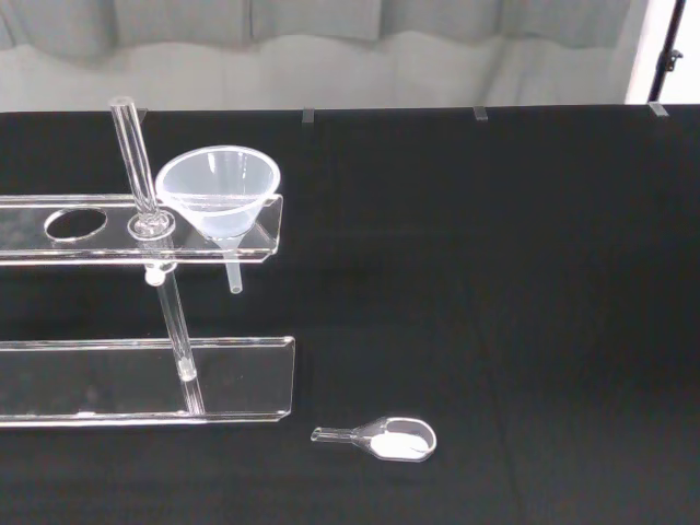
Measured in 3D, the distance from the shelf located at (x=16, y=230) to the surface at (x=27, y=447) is 0.20 m.
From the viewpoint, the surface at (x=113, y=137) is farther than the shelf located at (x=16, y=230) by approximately 0.47 m.
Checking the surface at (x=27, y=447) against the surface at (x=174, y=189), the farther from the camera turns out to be the surface at (x=27, y=447).
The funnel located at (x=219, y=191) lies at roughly 0.53 m from the camera.
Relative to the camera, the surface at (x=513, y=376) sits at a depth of 0.64 m.
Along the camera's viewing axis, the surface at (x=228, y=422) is 0.60 m out.
